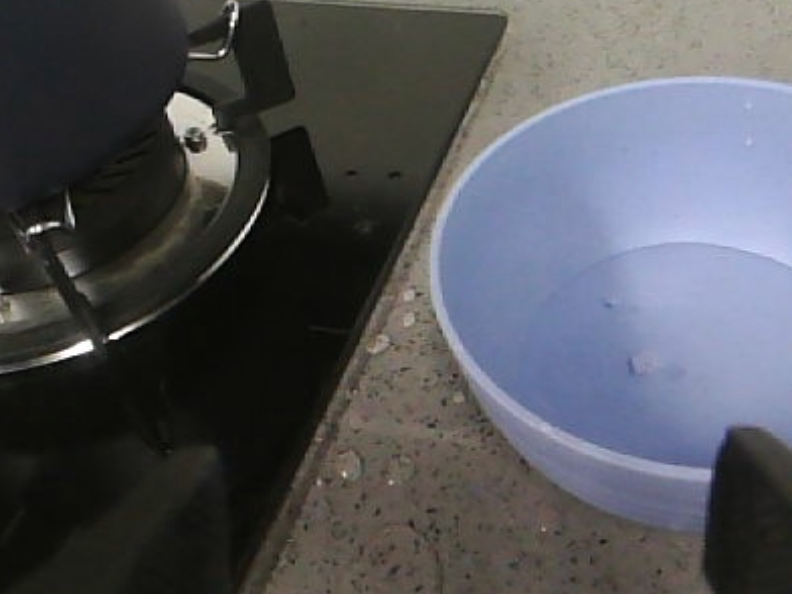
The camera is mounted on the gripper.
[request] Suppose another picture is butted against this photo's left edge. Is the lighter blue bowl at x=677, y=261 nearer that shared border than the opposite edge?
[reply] no
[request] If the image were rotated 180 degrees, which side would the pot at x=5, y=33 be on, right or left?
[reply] right
